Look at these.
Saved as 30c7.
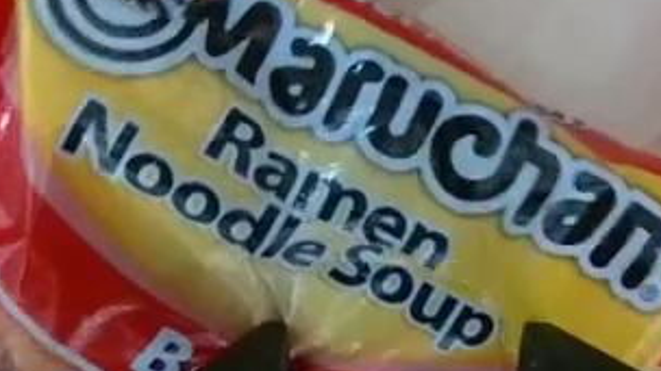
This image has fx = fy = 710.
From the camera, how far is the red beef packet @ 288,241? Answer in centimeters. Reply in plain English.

Somewhere near 10.1 centimeters.

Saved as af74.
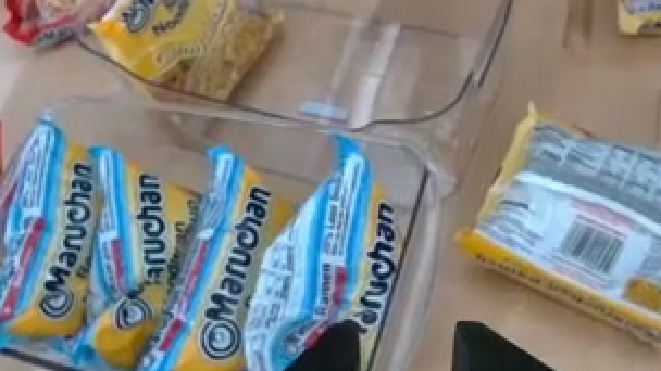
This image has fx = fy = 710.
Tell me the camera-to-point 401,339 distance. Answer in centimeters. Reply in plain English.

Around 31.4 centimeters.

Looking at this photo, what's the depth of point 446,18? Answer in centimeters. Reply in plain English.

That's 53.5 centimeters.

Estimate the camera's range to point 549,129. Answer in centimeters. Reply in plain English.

Estimated at 43.7 centimeters.

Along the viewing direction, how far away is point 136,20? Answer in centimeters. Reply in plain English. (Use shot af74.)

Roughly 44.7 centimeters from the viewpoint.

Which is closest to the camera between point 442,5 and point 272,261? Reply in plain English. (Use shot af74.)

That's point 272,261.

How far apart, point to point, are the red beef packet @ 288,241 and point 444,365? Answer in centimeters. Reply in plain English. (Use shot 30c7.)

It comes to 3.1 centimeters.

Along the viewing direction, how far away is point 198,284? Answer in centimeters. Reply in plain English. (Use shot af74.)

Close to 35.2 centimeters.

